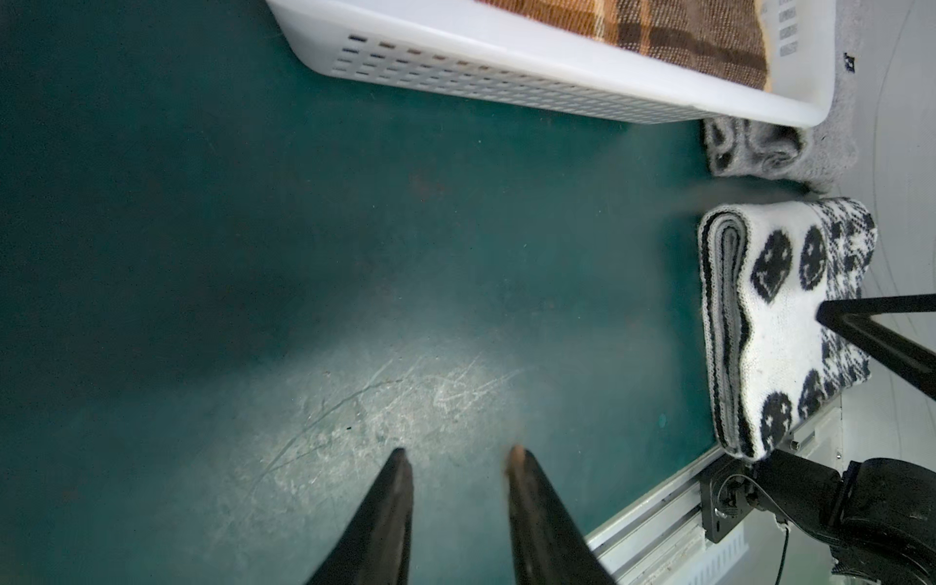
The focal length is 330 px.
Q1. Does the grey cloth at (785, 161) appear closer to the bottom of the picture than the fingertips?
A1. no

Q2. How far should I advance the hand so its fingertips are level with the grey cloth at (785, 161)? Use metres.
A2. 0.249 m

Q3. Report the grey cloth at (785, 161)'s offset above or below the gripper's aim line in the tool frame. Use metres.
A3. 0.049 m up

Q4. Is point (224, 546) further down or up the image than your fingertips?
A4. down

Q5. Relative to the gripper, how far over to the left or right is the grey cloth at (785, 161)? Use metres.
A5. 0.290 m to the right

